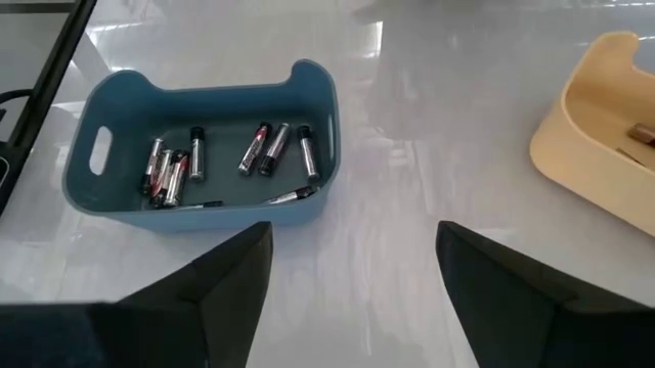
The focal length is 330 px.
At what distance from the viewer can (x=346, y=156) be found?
0.254 m

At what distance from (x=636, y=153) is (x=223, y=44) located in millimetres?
352

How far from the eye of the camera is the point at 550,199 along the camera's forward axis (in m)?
0.236

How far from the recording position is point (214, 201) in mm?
234

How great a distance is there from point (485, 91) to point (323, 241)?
0.616ft

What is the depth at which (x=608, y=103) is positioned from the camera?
0.843ft

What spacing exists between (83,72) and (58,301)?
203 millimetres

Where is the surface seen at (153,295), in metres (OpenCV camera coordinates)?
(-0.032, 0.021, 0.061)

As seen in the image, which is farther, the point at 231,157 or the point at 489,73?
the point at 489,73

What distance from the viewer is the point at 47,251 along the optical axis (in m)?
0.226

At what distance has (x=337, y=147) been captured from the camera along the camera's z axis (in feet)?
0.621

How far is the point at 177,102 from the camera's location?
24.1 cm

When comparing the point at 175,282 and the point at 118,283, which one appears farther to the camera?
the point at 118,283

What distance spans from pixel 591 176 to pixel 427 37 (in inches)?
7.15

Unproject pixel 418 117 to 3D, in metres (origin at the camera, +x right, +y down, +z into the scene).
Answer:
(0.074, -0.054, 0.269)

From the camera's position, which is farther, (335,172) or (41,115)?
(41,115)

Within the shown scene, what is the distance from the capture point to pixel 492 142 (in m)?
0.257

